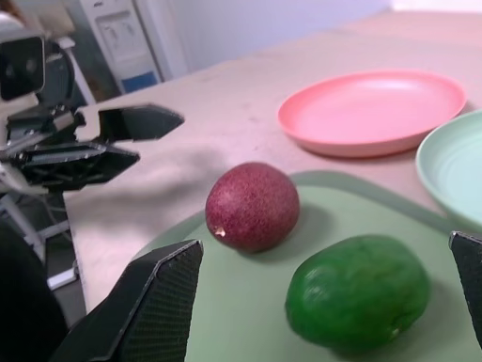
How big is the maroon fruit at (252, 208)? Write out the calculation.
True size ≈ 5.9 cm
Endpoints: (233, 248), (273, 168)
Size in pixels = √((273 − 233)² + (248 − 168)²) = 89 px
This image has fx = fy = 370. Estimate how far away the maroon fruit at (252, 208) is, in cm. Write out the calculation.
Depth = focal length × true size / size in pixels = 370 × 5.9 / 89 = 24.5 cm
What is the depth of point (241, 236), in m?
0.23
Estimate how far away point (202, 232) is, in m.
0.29
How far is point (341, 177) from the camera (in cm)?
31.6
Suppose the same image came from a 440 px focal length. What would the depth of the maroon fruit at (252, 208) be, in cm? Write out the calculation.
Depth = focal length × true size / size in pixels = 440 × 5.9 / 89 = 29.2 cm
